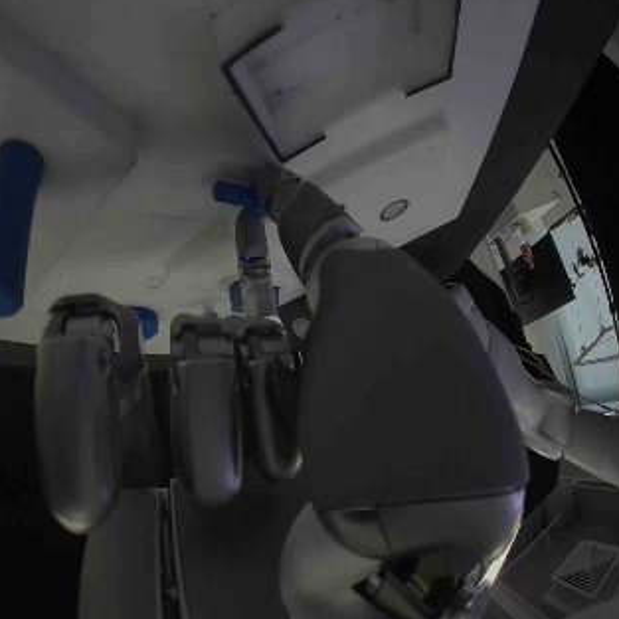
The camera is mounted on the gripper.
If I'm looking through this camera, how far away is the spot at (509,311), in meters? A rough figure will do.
It's roughly 1.32 meters from the lens.
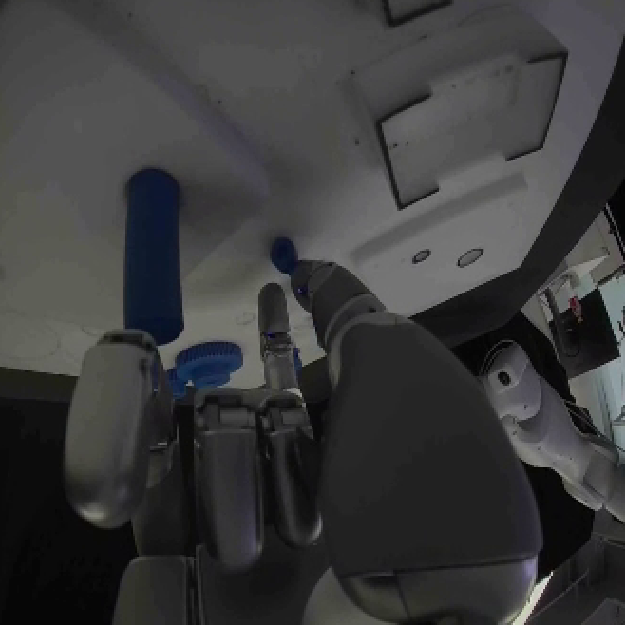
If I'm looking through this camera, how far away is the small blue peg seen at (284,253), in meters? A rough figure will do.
It's roughly 0.13 meters from the lens.
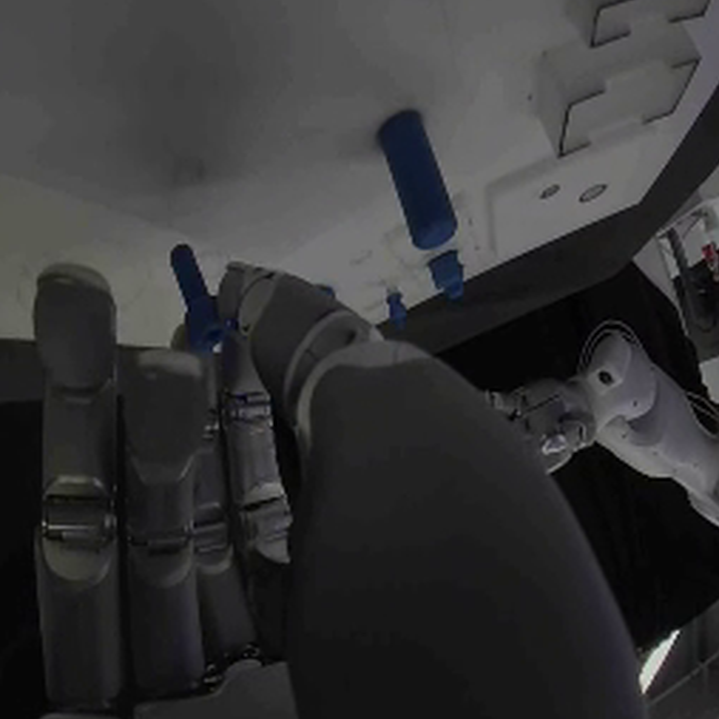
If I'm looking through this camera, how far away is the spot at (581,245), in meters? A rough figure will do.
It's roughly 0.40 meters from the lens.
